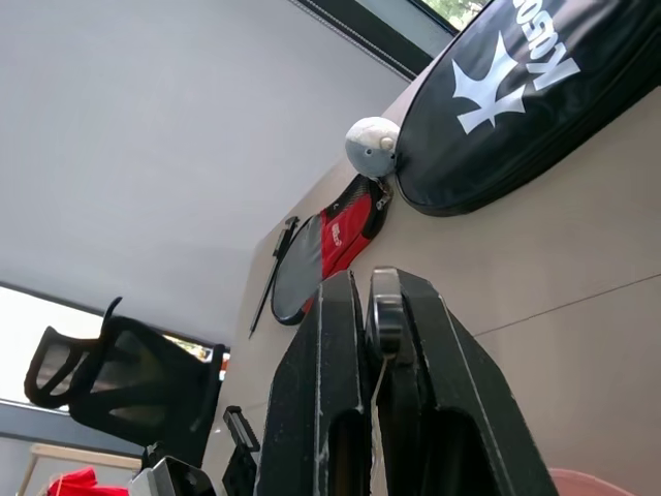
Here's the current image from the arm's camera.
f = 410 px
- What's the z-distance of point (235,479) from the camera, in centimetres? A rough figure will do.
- Around 26 cm
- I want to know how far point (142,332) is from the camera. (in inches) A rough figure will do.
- Around 42 in
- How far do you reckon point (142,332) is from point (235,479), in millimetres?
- Around 902 mm
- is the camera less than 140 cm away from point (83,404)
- Yes
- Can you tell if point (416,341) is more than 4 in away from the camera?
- No
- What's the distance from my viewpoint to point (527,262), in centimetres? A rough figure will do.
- Around 27 cm
